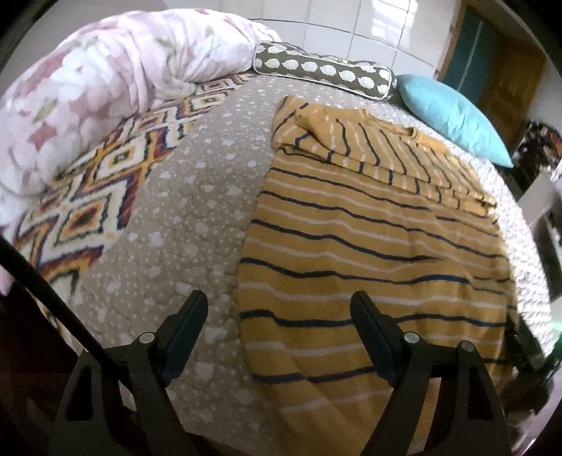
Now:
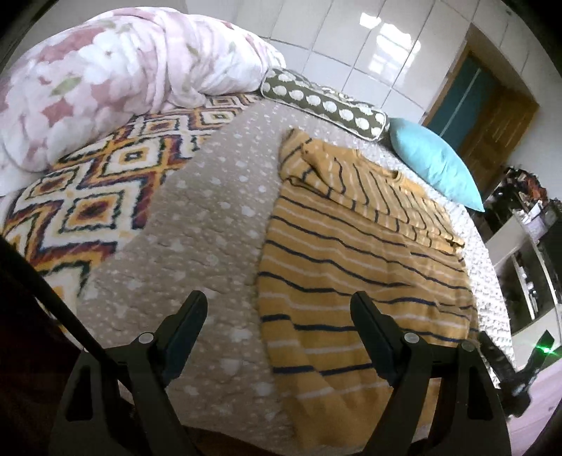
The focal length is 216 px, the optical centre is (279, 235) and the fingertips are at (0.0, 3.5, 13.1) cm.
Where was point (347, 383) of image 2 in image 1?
[347, 391]
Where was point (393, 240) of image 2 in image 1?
[413, 203]
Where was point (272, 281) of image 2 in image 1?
[254, 268]
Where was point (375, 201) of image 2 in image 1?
[388, 161]
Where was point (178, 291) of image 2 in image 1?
[152, 289]
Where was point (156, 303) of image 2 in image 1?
[131, 303]
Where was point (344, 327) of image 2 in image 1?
[345, 320]
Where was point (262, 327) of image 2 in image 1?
[240, 325]
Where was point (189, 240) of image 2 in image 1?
[168, 232]
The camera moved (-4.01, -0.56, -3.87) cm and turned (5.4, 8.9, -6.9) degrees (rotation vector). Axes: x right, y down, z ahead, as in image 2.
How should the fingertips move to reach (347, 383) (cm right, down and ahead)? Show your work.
In image 1: (347, 391)
Lens distortion: too large to triangulate
Depth by eye ≈ 14.7 cm
Right of the camera ≈ 5.8 cm
Down from the camera ≈ 12.7 cm
From the fingertips = (right, down, depth) - fingertips = (5.8, 12.7, 14.7) - (0.0, 3.5, 13.1) = (5.8, 9.2, 1.6) cm
Is that point where the fingertips would close? no
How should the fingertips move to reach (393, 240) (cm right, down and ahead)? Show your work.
In image 1: (413, 203)
Lens distortion: too large to triangulate
Depth by eye ≈ 29.9 cm
Right of the camera ≈ 17.5 cm
Down from the camera ≈ 0.8 cm
From the fingertips = (right, down, depth) - fingertips = (17.5, 0.8, 29.9) - (0.0, 3.5, 13.1) = (17.5, -2.7, 16.8) cm
Is that point where the fingertips would close? no
